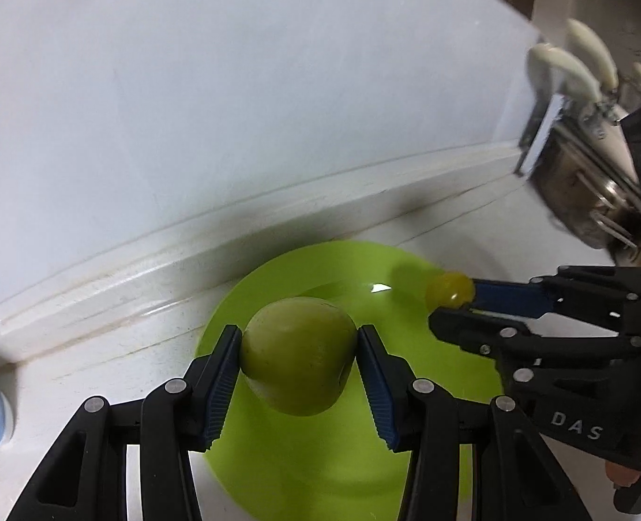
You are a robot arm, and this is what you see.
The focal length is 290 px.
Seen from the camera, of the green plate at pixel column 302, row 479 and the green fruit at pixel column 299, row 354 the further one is the green plate.
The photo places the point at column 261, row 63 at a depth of 13 centimetres.
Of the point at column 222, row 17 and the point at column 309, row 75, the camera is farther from the point at column 309, row 75.
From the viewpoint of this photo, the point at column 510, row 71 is 23 centimetres away.
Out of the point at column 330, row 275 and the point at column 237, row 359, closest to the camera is the point at column 237, row 359.
